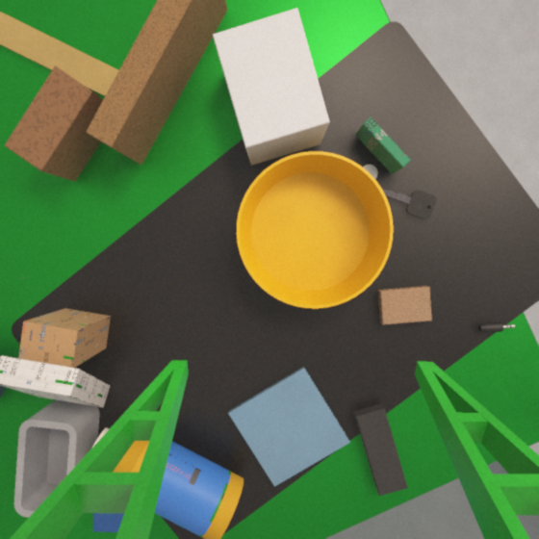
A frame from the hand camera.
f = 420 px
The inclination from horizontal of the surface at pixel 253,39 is 0 degrees.
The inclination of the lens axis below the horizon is 86 degrees.
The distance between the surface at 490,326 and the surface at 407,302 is 3.6 inches.
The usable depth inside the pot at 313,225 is 2.0 inches.
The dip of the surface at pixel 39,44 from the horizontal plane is 0 degrees.
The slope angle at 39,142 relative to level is 0 degrees.
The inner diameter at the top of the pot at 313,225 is 5.4 inches.
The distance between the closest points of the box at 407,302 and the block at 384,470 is 3.4 inches.
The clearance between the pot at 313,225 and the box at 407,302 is 1.1 inches.
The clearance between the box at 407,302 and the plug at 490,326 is 2.1 inches.
